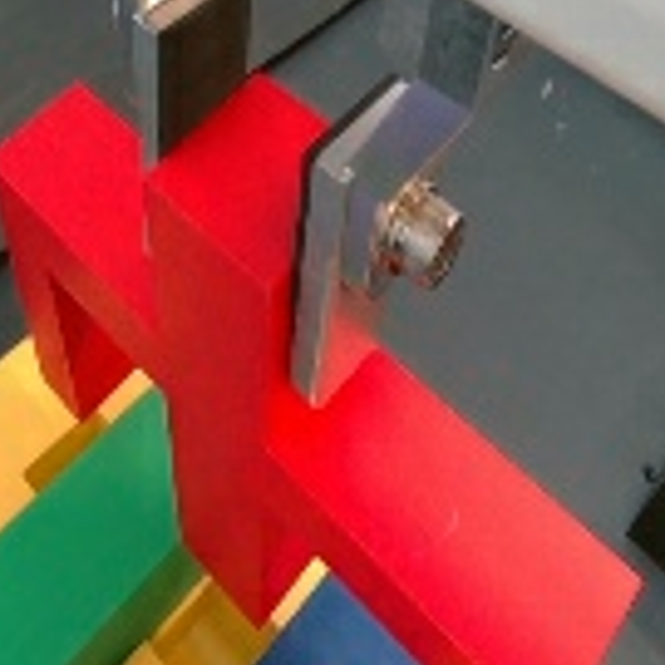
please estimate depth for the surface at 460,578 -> 139 millimetres
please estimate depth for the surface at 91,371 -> 218 millimetres
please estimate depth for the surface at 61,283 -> 182 millimetres
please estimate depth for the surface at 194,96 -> 138 millimetres
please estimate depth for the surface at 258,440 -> 149 millimetres
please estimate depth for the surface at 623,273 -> 447 millimetres
